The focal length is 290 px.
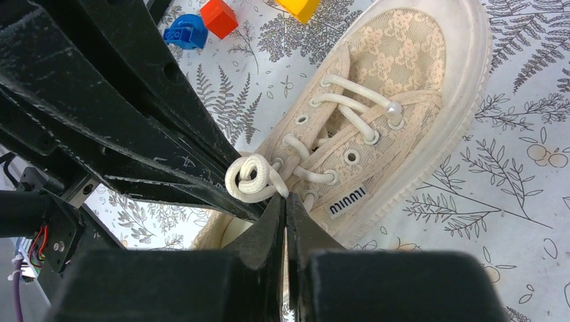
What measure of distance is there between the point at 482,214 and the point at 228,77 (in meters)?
0.25

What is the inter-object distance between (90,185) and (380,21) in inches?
7.42

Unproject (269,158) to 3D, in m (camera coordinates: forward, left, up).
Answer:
(0.171, 0.010, 0.003)

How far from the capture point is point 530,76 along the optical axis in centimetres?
17.7

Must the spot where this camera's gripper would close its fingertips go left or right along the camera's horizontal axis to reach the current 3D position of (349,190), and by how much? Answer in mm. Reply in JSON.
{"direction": "right", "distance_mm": 35}

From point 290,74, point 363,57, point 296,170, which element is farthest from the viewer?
point 290,74

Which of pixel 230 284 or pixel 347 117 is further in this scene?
pixel 347 117

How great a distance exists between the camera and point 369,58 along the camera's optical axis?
18.9 cm

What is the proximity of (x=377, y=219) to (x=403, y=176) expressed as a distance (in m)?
0.04

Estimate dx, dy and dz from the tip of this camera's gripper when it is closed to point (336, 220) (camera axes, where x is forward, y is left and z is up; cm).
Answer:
(1.4, -2.8, -1.3)

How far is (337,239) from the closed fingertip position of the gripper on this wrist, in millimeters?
43

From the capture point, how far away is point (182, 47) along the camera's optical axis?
331 millimetres

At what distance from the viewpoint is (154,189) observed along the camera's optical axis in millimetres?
155

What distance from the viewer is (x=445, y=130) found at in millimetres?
163

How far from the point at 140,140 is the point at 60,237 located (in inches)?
15.00

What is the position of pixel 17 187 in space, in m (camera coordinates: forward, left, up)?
(0.442, 0.416, -0.036)

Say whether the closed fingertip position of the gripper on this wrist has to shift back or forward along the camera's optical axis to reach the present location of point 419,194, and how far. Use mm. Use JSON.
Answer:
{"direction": "forward", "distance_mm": 47}

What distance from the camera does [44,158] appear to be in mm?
126

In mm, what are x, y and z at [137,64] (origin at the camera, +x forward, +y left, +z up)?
(106, 55, 37)

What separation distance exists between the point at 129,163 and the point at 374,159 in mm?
126

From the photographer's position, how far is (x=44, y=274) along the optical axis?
0.40 meters

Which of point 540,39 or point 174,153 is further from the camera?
point 540,39

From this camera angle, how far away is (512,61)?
0.18 m

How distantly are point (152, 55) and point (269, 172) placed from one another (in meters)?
0.06

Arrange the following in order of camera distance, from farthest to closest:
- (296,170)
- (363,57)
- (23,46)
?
(363,57) > (296,170) > (23,46)

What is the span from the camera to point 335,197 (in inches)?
6.37
